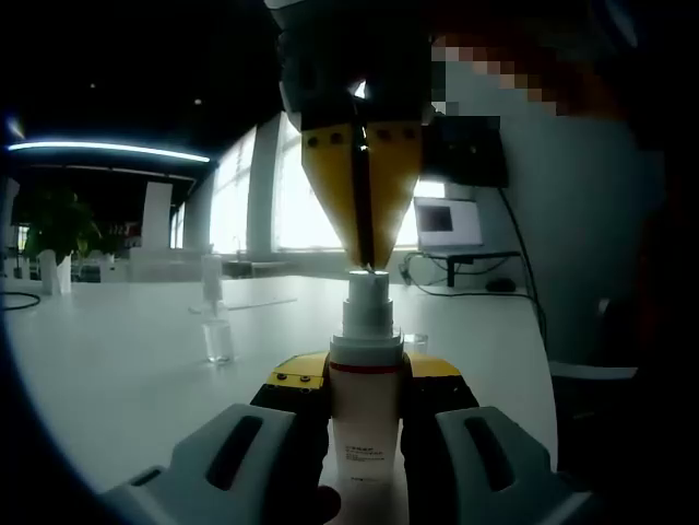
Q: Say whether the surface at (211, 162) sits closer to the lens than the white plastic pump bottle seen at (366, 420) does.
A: No
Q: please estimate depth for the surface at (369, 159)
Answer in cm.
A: Around 8.6 centimetres
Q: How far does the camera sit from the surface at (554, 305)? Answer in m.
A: Around 0.701 metres
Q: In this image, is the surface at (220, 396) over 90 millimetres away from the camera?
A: Yes
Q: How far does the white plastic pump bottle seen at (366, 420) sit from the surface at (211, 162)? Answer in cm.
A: Around 480.2 centimetres
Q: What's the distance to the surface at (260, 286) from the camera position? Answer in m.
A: Around 0.932 metres
